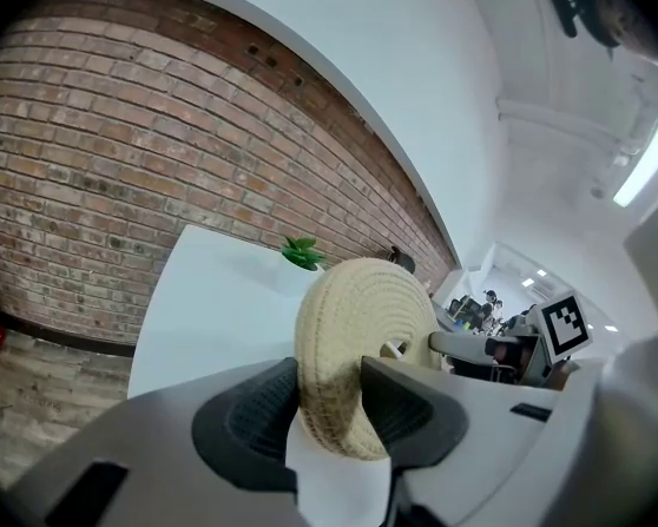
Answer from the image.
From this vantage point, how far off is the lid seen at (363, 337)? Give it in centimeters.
roughly 11.4 centimetres

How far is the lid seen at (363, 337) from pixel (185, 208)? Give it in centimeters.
roughly 69.3 centimetres

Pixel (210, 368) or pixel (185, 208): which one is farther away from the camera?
pixel (185, 208)

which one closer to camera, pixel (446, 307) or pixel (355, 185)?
pixel (355, 185)

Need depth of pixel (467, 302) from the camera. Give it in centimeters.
roughly 201.5 centimetres

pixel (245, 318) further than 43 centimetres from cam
no

